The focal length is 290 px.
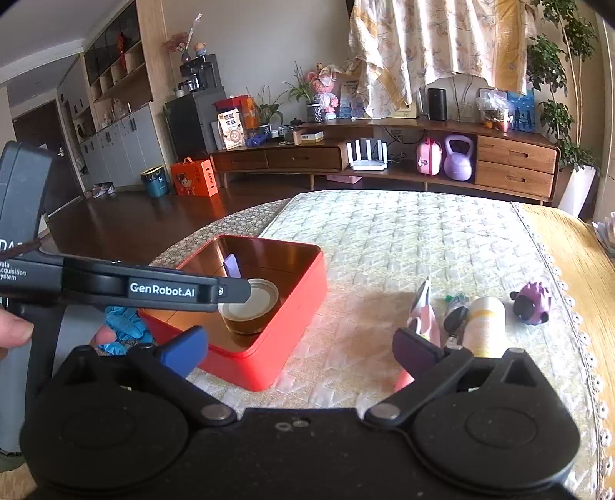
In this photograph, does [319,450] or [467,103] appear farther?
[467,103]

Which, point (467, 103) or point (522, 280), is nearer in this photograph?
point (522, 280)

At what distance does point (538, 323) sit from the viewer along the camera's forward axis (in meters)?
0.242

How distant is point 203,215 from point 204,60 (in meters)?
1.427

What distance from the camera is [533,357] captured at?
22.5 centimetres

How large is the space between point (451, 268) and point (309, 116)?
1.707 metres

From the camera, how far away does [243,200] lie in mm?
2053

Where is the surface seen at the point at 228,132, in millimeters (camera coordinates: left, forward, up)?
(595, 2100, 1054)

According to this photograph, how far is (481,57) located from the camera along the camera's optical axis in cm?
104.9

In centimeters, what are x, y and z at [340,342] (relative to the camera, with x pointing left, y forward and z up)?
(-4.3, 30.7, -8.8)

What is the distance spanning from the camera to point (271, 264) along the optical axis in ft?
1.367

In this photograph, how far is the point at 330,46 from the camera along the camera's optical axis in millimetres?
1562

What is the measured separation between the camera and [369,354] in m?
0.286

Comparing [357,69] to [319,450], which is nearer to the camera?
[319,450]

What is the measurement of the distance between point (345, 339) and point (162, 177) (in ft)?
9.426

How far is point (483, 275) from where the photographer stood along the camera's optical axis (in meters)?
0.350

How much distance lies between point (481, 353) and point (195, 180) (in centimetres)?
245.4

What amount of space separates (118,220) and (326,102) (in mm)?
2167

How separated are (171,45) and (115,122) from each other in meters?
1.333

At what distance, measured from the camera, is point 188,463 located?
39 mm

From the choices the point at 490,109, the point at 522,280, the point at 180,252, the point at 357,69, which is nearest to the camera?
the point at 522,280

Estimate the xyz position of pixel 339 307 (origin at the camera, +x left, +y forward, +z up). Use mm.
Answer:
(-48, 354, -56)

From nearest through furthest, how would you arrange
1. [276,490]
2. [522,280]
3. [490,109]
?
[276,490] → [522,280] → [490,109]
